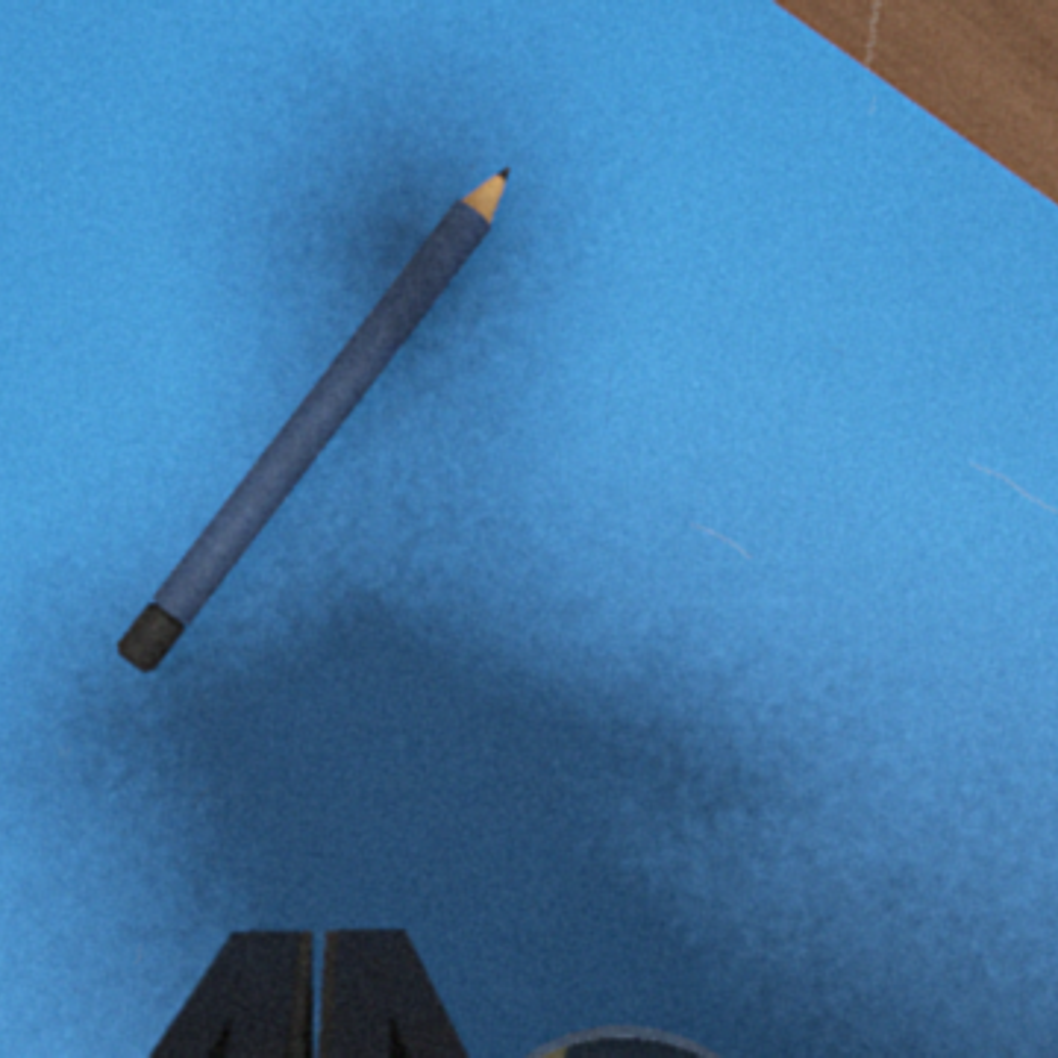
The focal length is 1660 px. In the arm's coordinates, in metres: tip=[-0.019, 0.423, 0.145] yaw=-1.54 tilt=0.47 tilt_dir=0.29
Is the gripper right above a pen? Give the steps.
Pen: at (310, 427)
Spot straight below the gripper: (482, 918)
Error right in the picture ≈ -0.025 m
Error up in the picture ≈ 0.073 m
Picture right, in the arm's axes = (cos(yaw), sin(yaw)) = (cos(-1.54), sin(-1.54)) = (0.031, -1.000)
Picture up, in the arm's axes = (-sin(yaw), cos(yaw)) = (1.000, 0.031)
Move = error right × picture right + error up × picture up = -0.025 × (0.031, -1.000) + 0.073 × (1.000, 0.031) = (0.072, 0.027) m
New position = tip + move = (-0.019, 0.423) + (0.072, 0.027) = (0.053, 0.450) m
Distance to move = √(0.072² + 0.027²) = 0.077 m
Lined up (within 0.02 m)? 0.077 ≥ 0.02, so no
